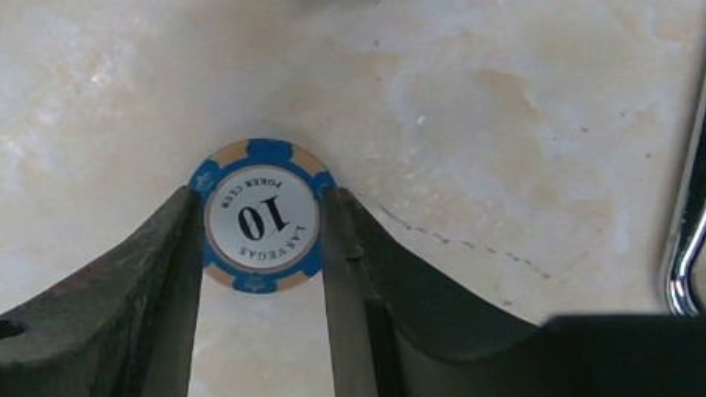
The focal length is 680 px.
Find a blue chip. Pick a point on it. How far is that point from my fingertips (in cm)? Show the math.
Where the fingertips would meet: pixel (264, 198), depth ~ 14.9 cm
Blue chip: pixel (261, 179), depth ~ 16.3 cm
Ahead = object depth - fingertip depth = 16.3 - 14.9 = 1.4 cm
Right of the fingertips ~ -0.1 cm
Down from the fingertips ~ -0.3 cm
Straight-line distance = sqrt(ahead**2 + right**2 + down**2) = sqrt(1.4**2 + (-0.1)**2 + (-0.3)**2) = 1.4 cm
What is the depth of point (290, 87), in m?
0.161
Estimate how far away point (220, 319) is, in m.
0.173
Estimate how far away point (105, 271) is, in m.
0.095
